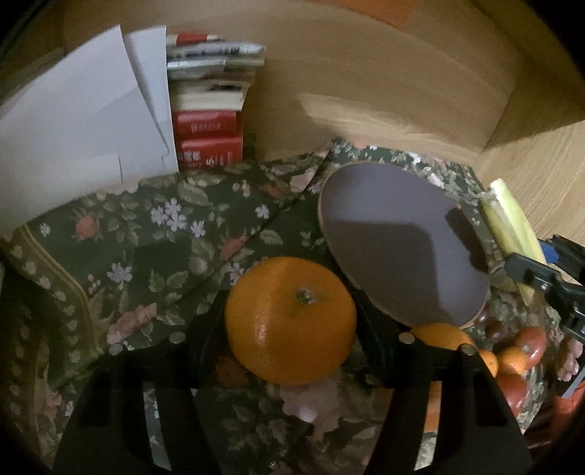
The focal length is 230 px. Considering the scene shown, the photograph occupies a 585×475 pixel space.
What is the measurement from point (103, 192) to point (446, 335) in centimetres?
23.4

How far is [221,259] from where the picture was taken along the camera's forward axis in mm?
150

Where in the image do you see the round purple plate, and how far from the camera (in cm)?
(398,242), 18.8 cm

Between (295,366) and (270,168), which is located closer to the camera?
(295,366)

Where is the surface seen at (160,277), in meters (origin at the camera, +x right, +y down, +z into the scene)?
(-0.089, 0.027, 0.131)

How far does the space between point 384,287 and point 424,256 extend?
0.221 ft

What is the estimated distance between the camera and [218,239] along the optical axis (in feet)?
0.514

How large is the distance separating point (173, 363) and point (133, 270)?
0.338 ft

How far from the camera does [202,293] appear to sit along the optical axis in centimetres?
13.6

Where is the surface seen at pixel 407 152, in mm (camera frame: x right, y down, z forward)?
(189, -140, 319)

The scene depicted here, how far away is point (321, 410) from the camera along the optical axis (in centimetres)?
9.8

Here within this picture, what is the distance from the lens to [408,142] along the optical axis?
1.078 feet

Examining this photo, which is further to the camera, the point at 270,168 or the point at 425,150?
the point at 425,150

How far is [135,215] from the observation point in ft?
0.440

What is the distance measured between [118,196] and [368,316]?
6.79 inches

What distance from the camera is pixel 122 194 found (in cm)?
12.5

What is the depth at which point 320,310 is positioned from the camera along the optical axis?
0.086 m

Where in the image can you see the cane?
[511,226]

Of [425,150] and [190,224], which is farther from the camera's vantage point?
[425,150]
